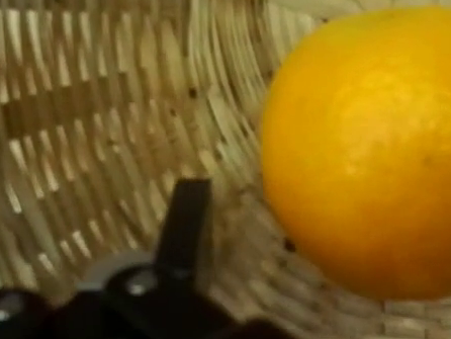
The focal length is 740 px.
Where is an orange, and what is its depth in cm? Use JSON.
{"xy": [411, 151], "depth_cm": 11.8}
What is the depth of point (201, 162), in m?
0.170
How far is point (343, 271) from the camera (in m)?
0.132
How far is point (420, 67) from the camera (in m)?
0.122
